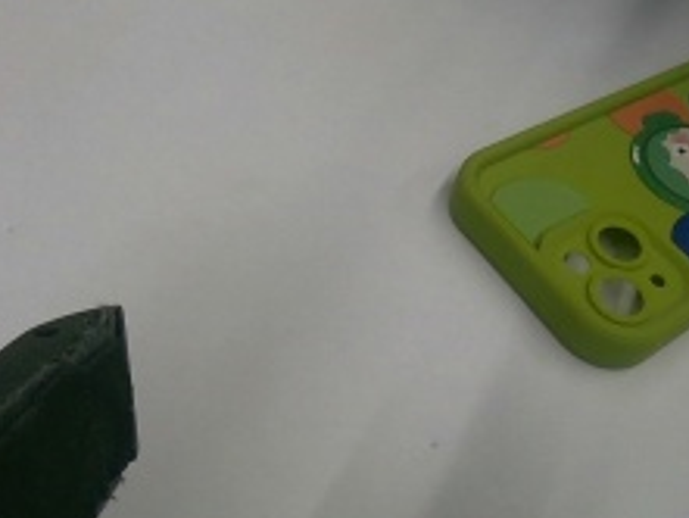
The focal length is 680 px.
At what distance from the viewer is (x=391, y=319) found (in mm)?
178

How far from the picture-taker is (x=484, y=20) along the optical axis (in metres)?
0.26

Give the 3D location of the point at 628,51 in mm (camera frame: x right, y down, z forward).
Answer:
(110, -80, 258)

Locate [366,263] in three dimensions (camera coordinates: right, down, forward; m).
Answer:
(0.006, 0.001, 0.189)

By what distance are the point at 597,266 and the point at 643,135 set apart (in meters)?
0.06

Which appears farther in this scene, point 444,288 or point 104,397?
point 444,288

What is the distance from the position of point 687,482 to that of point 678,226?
0.239ft

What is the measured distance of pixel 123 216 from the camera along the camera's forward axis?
194 millimetres

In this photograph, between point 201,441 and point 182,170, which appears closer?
point 201,441

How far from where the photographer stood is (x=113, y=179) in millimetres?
203

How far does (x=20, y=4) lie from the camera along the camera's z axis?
251 mm

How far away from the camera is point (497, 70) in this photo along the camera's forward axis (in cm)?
24.6

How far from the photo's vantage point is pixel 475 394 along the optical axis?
0.545ft

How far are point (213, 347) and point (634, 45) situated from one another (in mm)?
201

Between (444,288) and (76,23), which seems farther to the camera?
(76,23)

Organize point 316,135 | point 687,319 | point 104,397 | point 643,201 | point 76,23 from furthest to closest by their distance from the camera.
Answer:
1. point 76,23
2. point 316,135
3. point 643,201
4. point 687,319
5. point 104,397

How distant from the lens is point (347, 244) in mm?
192

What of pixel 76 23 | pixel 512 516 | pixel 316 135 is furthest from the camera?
pixel 76 23

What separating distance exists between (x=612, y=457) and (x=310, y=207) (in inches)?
4.19

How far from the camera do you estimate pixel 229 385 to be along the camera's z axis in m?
0.16

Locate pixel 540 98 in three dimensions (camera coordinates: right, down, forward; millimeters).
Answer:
(70, -56, 238)

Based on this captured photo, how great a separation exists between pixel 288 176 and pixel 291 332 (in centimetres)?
5.5

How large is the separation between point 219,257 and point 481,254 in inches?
2.89
